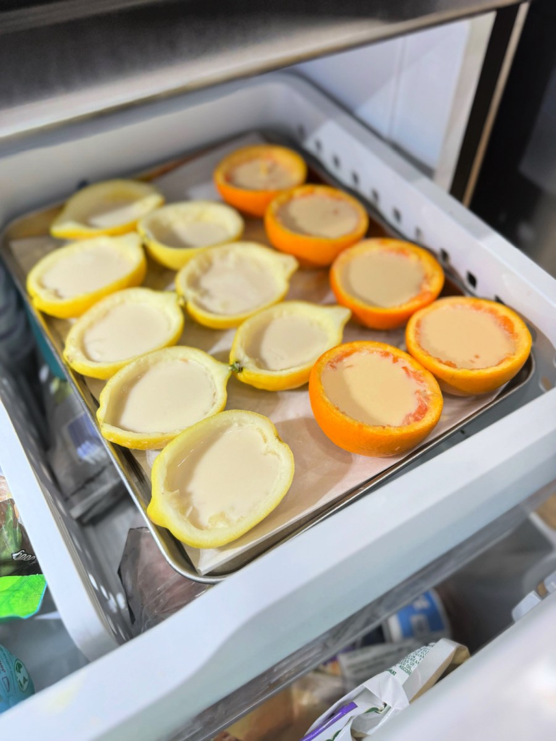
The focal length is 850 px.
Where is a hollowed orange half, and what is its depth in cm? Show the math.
Pixel: (373, 397)
Edges: (311, 377), (437, 420)
Apparent span = √((437 − 311)² + (420 − 377)²) = 133 px
Actual span ≈ 8.1 cm
Depth = focal length × actual span ÷ apparent span = 850 × 8.1 ÷ 133 = 51.8 cm
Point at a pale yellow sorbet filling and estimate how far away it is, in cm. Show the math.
Pixel: (223, 477)
Edges: (181, 509), (268, 444)
Apparent span = √((268 − 181)² + (509 − 444)²) = 109 px
Actual span ≈ 6.4 cm
Depth = focal length × actual span ÷ apparent span = 850 × 6.4 ÷ 109 = 49.9 cm
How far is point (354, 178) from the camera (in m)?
0.678
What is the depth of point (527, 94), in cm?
61.6
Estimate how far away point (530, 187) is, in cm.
64.4
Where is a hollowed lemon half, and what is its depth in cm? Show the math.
Pixel: (219, 478)
Edges: (157, 523), (277, 435)
Apparent span = √((277 − 157)² + (523 − 435)²) = 149 px
Actual span ≈ 8.7 cm
Depth = focal length × actual span ÷ apparent span = 850 × 8.7 ÷ 149 = 49.6 cm
